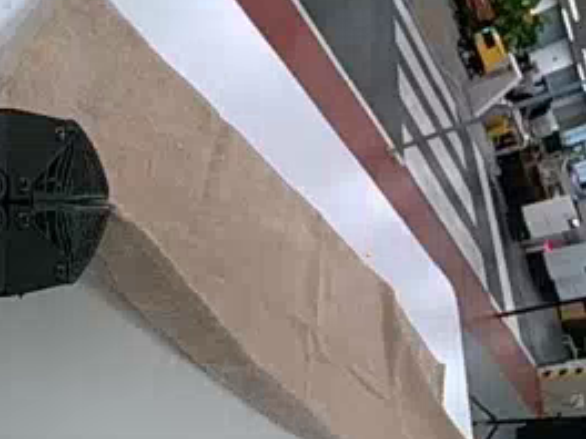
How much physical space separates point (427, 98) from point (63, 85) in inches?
226.69

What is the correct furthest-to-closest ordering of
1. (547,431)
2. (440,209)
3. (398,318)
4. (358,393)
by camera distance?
(440,209) → (547,431) → (398,318) → (358,393)

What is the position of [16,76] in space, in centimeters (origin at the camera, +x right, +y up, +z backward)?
(-18.4, 9.5, -30.6)

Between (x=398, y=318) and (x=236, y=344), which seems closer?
(x=236, y=344)

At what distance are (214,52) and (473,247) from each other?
5446 millimetres

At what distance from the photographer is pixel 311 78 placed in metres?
2.96

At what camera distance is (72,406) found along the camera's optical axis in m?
0.29

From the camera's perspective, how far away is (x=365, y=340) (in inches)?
24.84

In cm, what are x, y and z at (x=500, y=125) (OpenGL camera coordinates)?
(341.6, 156.7, -804.7)

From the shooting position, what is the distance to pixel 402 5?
6193mm

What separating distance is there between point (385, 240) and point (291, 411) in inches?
16.22

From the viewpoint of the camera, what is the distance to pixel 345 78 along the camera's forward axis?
3.51 meters

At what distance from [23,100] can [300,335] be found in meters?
0.34

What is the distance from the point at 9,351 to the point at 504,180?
339.36 inches

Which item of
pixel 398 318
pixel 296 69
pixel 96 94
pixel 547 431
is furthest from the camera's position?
pixel 547 431

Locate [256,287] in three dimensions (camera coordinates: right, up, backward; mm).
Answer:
(-36, -65, -466)

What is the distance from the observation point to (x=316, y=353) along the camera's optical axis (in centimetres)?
52.3

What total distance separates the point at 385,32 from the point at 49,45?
5047mm

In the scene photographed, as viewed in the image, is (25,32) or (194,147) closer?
(25,32)

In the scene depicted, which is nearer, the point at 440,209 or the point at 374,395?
the point at 374,395

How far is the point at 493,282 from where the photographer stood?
5.86 meters

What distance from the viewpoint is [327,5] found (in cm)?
363.0

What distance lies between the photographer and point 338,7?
3.87m
